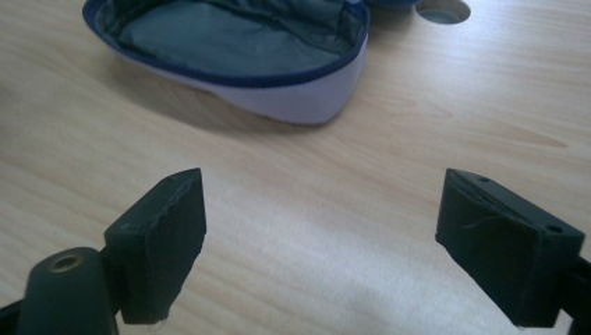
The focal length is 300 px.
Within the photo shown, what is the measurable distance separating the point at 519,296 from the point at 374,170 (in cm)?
13.1

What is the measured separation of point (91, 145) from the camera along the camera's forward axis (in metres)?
0.215

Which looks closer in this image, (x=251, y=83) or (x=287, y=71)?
(x=251, y=83)

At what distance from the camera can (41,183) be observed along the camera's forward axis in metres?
0.200

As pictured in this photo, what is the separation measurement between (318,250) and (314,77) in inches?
3.91

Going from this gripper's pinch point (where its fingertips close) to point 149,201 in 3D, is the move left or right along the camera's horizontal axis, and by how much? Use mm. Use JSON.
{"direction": "left", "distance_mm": 46}

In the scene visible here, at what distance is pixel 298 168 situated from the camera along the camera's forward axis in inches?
7.76

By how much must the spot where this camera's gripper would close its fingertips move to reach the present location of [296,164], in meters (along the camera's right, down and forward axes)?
(-0.008, -0.009, 0.087)

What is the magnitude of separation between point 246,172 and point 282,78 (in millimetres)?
64

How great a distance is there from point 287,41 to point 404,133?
125 mm

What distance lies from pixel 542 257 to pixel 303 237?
12.2cm

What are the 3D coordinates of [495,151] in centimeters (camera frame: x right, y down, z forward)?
(13.2, -1.0, 19.8)

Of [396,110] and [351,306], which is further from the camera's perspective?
[396,110]

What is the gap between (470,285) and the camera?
15.5cm

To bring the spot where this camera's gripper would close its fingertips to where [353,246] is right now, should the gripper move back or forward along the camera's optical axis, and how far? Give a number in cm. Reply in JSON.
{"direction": "forward", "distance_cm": 5.6}

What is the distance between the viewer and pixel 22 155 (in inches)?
8.37

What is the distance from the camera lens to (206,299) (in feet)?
0.514

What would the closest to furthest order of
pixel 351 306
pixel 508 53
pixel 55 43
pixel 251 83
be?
pixel 351 306
pixel 251 83
pixel 508 53
pixel 55 43

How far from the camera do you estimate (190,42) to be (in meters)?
0.258

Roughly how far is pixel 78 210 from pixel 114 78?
0.120 meters

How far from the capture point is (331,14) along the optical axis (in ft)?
0.797

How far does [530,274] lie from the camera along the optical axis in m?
0.063

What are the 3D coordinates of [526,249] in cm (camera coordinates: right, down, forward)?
(4.9, 1.7, 6.4)

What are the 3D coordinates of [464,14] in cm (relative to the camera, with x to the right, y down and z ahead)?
(16.0, -14.4, 28.4)

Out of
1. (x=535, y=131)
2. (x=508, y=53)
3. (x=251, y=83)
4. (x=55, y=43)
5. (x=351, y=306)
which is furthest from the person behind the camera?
(x=55, y=43)

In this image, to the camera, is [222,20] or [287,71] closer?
[287,71]

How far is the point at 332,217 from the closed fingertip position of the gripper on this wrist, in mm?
71
